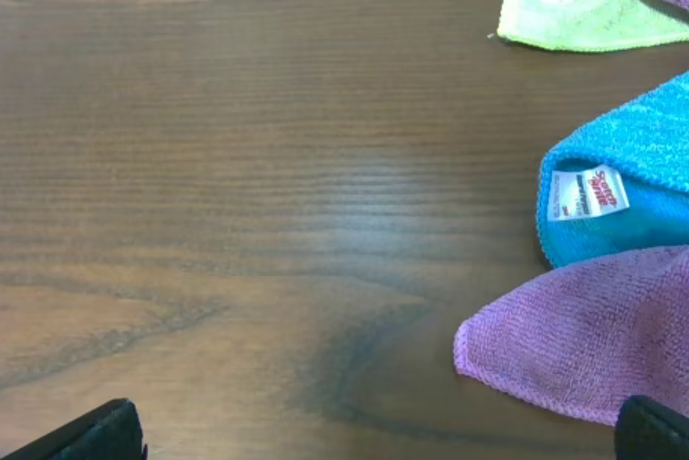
Given a maximum jaw aperture of 30 mm, is the small white tag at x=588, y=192 narrow enough to be grasped between the jaws?
(A) No
(B) Yes
(B)

Moving the tagged lime-green cloth at x=588, y=18 toward the small white tag: up or down, as seen in the picture?
(A) down
(B) up
(A)

